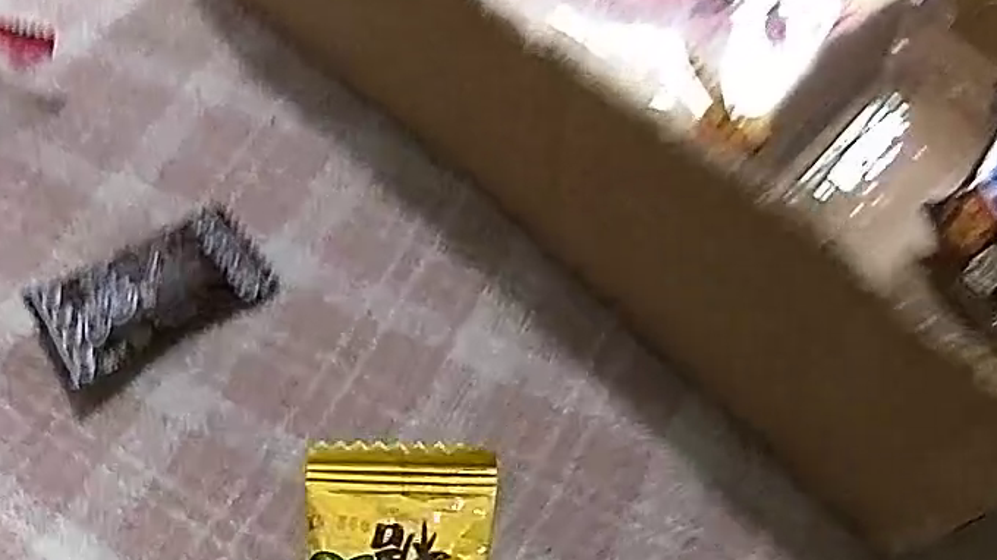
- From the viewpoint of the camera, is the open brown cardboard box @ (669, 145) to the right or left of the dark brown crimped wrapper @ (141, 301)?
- right
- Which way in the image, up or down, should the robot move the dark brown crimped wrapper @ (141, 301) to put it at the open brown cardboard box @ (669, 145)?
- up
